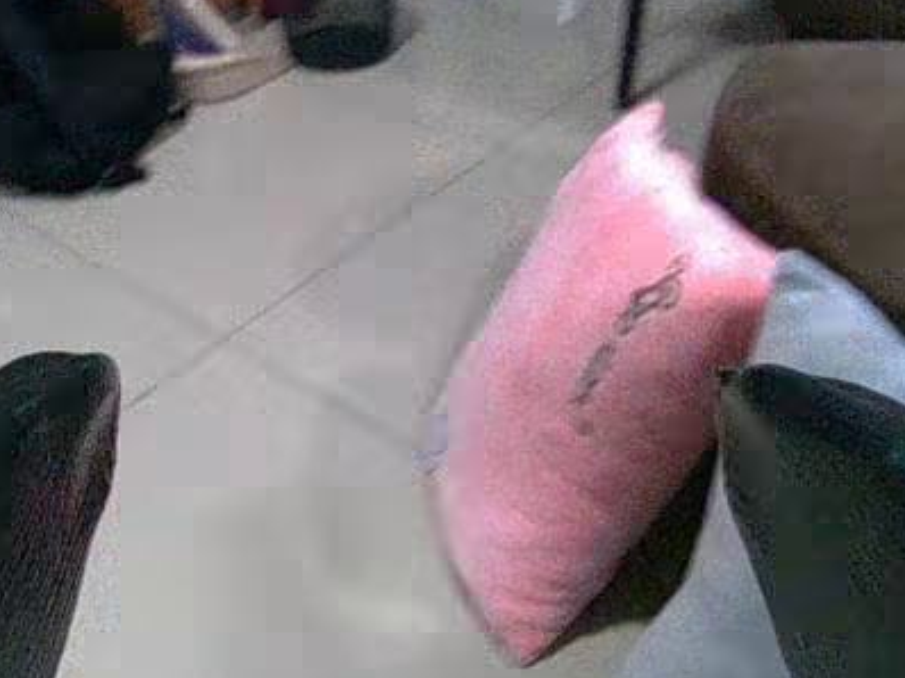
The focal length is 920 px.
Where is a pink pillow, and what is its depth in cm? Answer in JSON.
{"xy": [583, 390], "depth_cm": 62.2}
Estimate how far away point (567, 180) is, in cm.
71.9
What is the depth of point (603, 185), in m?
0.66
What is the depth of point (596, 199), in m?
0.66
